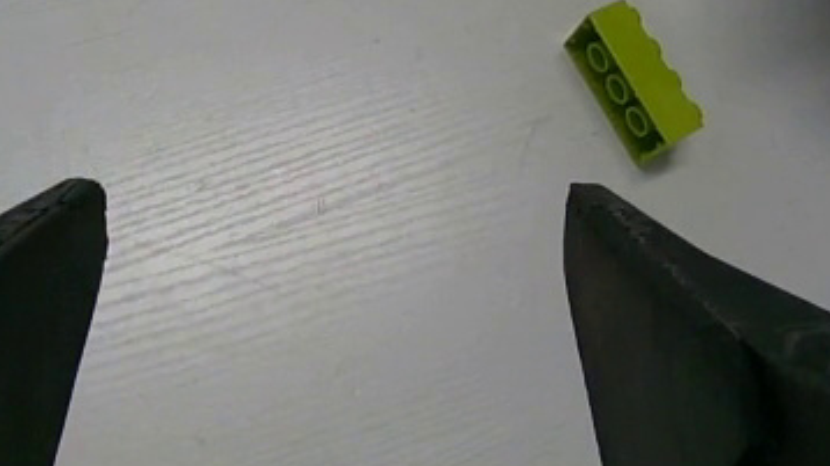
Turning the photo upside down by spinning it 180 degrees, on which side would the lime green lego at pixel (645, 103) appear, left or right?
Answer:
left
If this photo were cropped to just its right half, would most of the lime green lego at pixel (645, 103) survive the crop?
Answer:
yes
